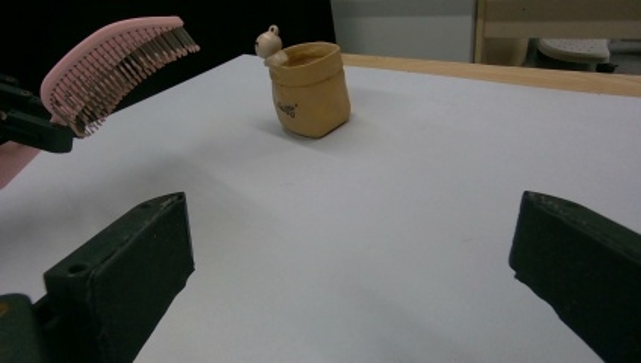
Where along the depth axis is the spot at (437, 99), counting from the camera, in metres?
The depth is 0.356 m.
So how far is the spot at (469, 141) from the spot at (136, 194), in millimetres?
320 mm or so.
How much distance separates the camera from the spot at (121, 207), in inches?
Depth: 12.4 in.
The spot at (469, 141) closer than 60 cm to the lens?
Yes.
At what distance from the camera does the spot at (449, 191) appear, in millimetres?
Estimated at 239 mm.
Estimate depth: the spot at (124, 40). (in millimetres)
220 mm.
